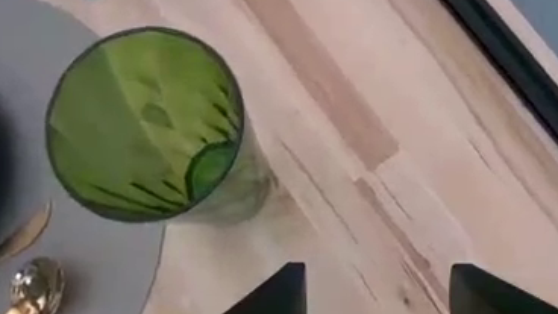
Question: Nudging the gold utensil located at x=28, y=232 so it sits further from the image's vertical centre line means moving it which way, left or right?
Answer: left

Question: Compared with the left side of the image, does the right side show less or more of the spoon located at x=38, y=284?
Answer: less

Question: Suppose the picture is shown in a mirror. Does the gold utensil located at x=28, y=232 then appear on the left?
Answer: no

